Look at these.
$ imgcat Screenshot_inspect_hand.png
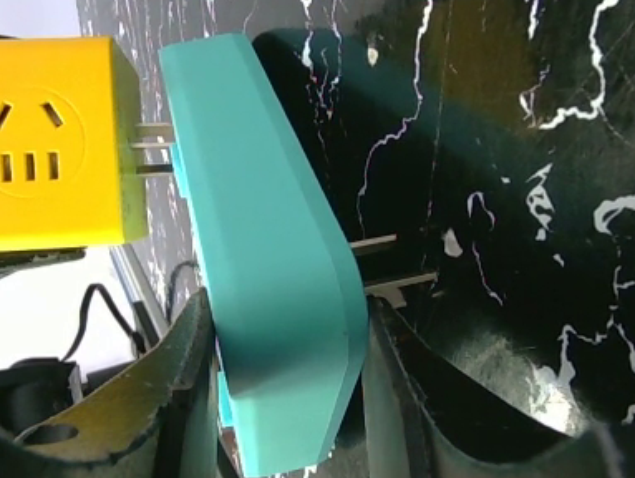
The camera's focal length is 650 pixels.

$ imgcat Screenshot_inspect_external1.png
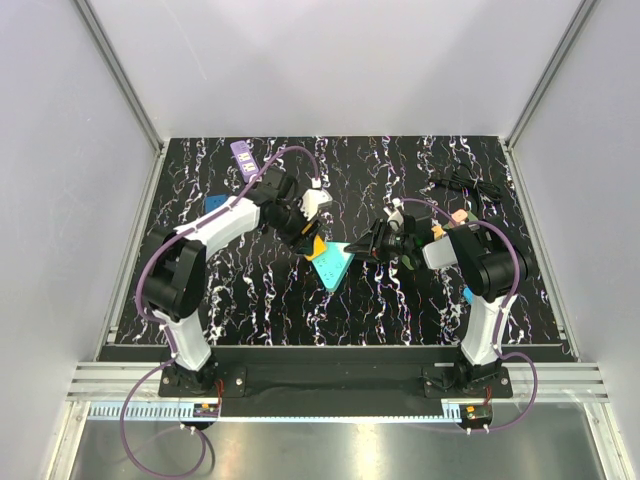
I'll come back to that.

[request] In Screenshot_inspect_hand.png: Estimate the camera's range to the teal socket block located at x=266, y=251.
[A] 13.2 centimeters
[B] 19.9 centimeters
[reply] [A]
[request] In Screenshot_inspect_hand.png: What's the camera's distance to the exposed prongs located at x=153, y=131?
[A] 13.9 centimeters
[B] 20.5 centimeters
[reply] [B]
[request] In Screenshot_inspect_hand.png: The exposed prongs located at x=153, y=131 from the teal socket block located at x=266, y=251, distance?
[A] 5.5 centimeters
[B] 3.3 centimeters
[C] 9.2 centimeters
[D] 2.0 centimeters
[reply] [C]
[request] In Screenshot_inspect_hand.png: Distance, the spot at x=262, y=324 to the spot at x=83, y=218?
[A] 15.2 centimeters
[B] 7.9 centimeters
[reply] [B]
